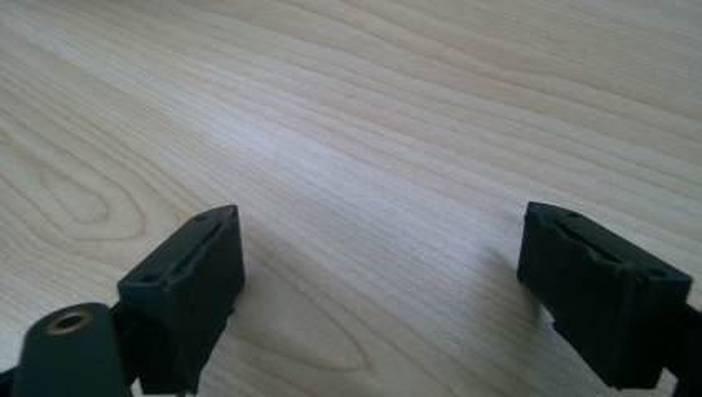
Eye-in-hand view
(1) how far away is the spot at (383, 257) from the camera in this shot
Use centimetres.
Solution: 11 cm.
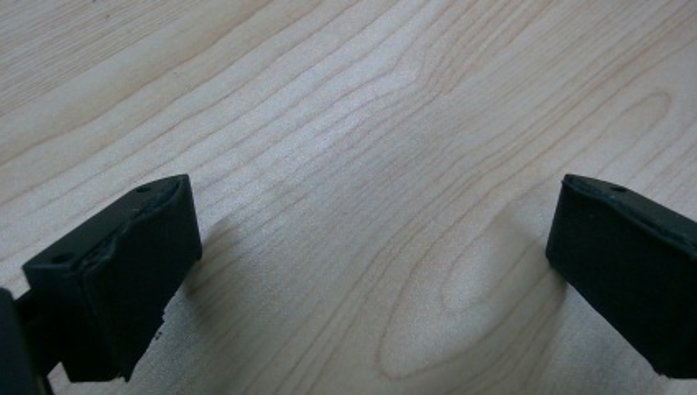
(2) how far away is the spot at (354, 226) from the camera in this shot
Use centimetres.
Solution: 10 cm.
